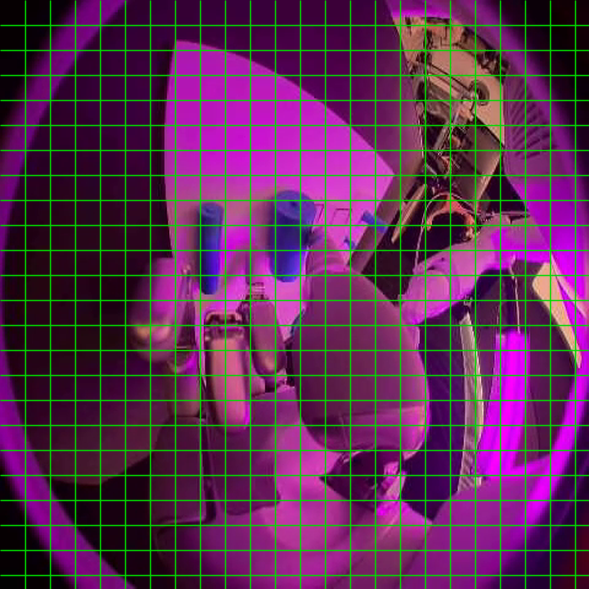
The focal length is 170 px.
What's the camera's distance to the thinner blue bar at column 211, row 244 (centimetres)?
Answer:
8.7 centimeters
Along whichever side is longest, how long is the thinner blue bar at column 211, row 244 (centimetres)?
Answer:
4.9 centimeters
